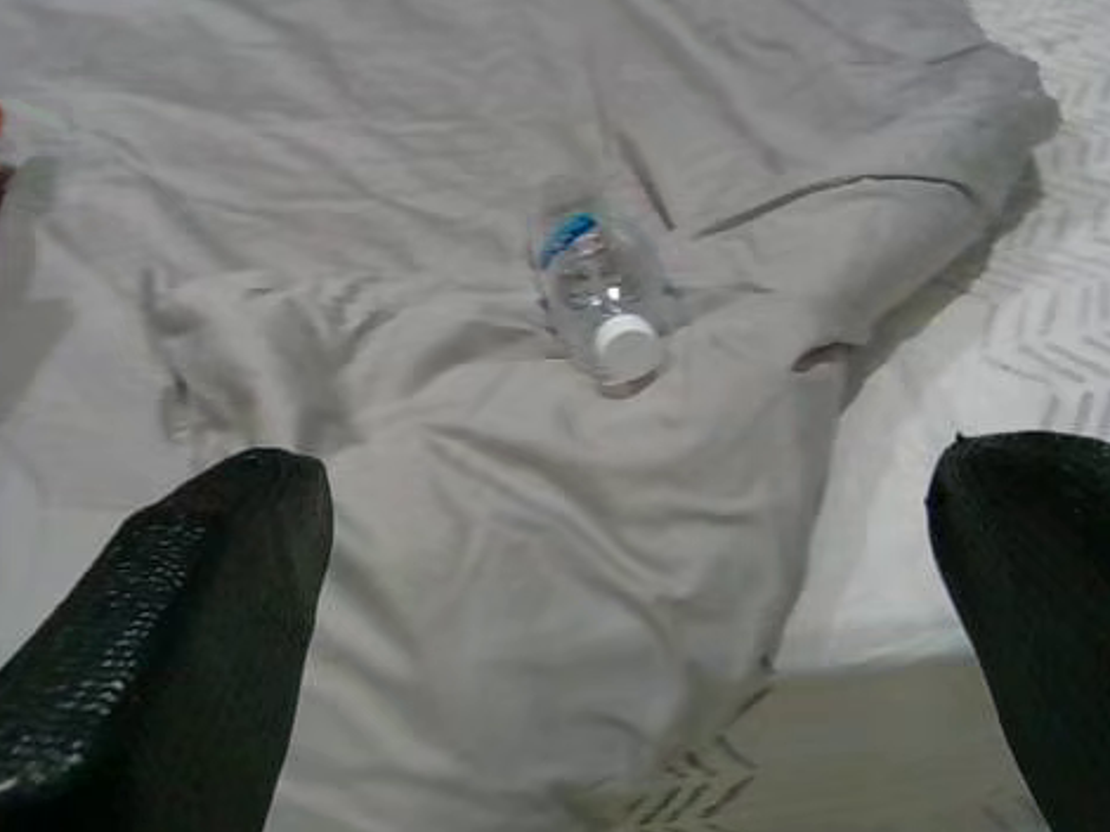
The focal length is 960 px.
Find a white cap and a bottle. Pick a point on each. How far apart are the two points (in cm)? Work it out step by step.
White cap: pixel (629, 353), depth ~ 43.9 cm
Bottle: pixel (608, 301), depth ~ 47.2 cm
Offset in the image plane ~ 2.9 cm
Depth offset = 47.2 - 43.9 = 3.3 cm
Distance = sqrt(offset in the image plane**2 + depth offset**2) = sqrt(2.9**2 + 3.3**2) = 4.4 cm
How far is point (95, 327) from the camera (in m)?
0.604
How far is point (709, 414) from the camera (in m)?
0.416
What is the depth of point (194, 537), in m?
0.075
